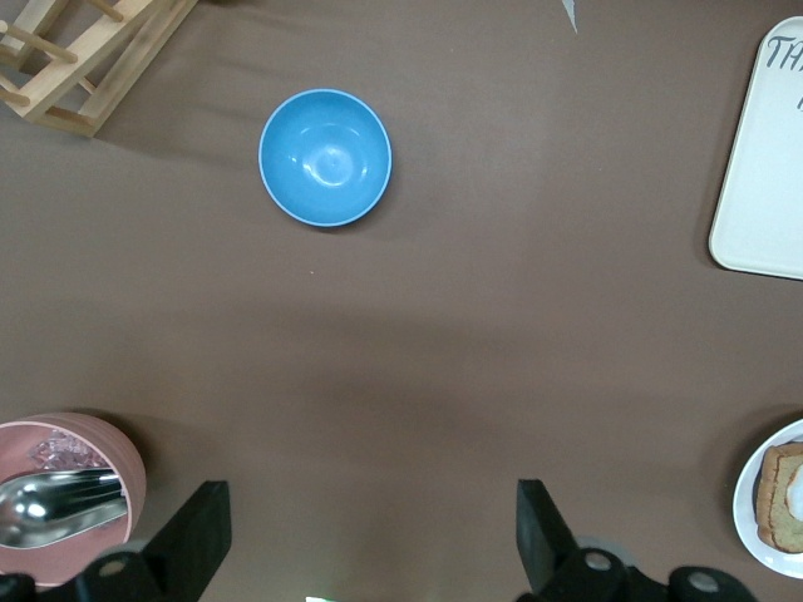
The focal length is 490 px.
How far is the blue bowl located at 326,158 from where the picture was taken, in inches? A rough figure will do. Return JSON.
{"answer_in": 21}
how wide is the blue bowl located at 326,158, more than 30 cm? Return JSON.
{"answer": false}
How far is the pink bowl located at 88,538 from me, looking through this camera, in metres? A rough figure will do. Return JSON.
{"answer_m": 0.58}
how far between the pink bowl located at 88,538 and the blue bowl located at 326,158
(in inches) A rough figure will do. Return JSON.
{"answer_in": 21}
